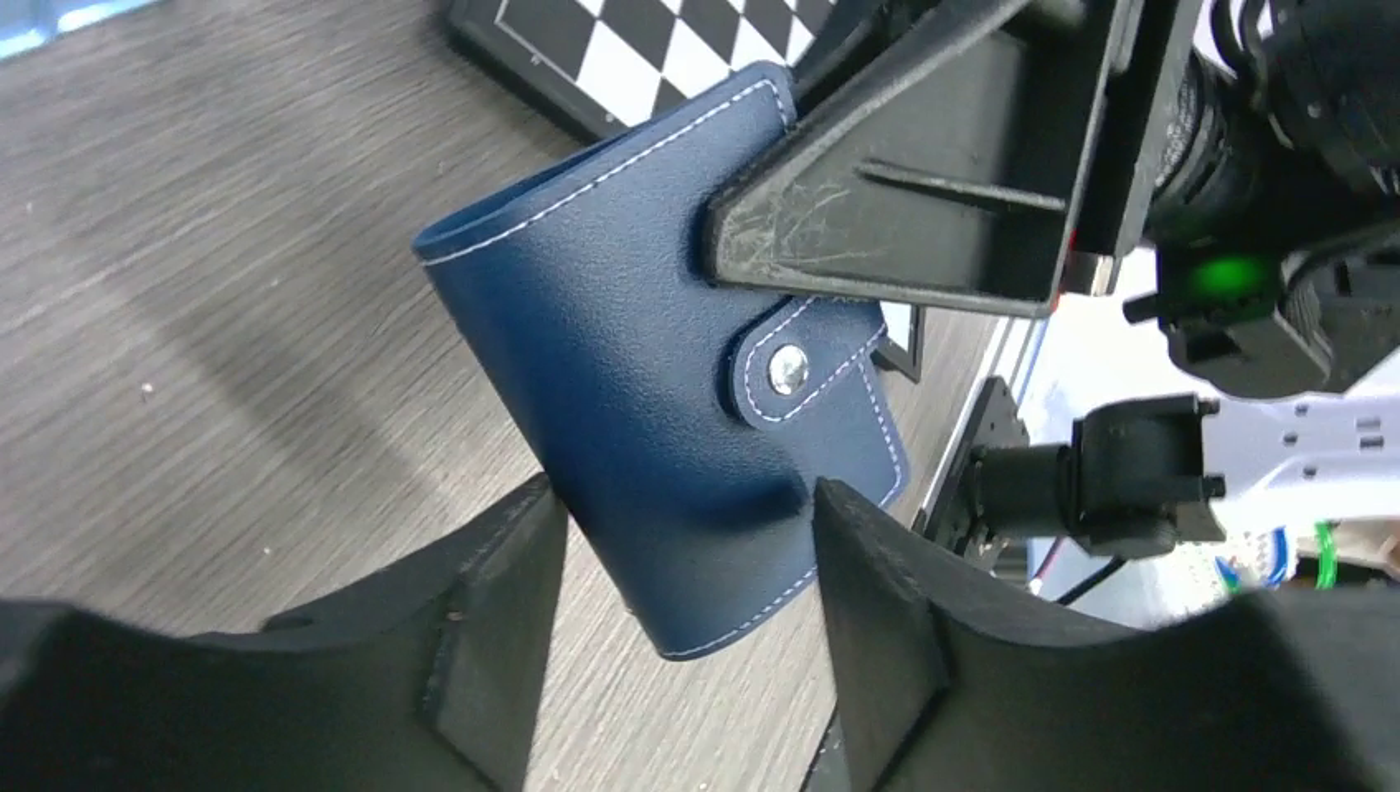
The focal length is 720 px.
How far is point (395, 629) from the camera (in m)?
0.068
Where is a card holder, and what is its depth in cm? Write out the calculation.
Pixel: (659, 413)
Edge pixels: (537, 455), (845, 302)
Span in the image = √((845 - 537)² + (455 - 302)²) = 344 px
Physical span ≈ 6.6 cm
Distance from the camera = focal length × physical span / span in the image = 720 × 6.6 / 344 = 13.8 cm
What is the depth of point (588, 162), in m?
0.112
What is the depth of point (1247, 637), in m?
0.033
